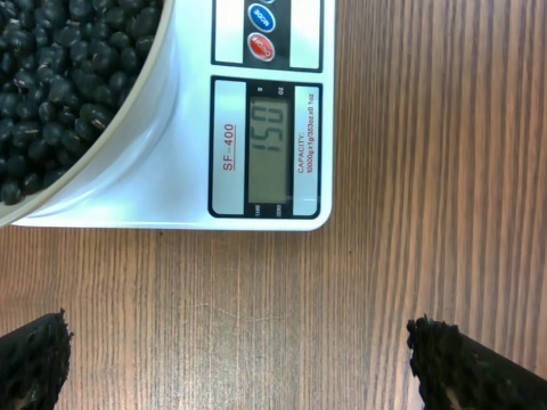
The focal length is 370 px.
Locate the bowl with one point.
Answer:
[21,205]

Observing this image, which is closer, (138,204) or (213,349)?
(138,204)

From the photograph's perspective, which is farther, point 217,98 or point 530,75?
point 530,75

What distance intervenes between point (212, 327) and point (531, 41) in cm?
23.7

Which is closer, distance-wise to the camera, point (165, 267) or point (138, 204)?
point (138, 204)

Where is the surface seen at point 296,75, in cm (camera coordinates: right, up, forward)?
(1.1, 6.4, 18.4)

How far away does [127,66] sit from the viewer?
134mm

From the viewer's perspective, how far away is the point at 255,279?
7.83 inches

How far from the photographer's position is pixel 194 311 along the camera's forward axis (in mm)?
196

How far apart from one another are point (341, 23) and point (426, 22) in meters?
0.048

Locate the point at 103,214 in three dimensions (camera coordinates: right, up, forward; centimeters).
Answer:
(-8.0, -0.5, 16.8)

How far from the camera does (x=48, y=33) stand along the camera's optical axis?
5.54 inches

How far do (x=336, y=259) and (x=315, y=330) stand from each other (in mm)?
41

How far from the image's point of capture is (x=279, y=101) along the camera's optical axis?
0.182m

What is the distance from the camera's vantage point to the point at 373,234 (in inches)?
8.09

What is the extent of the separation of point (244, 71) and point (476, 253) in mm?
159

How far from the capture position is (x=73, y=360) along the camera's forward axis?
0.190m

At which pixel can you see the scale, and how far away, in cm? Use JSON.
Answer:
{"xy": [169, 211], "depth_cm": 17.2}

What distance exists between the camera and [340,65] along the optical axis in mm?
204
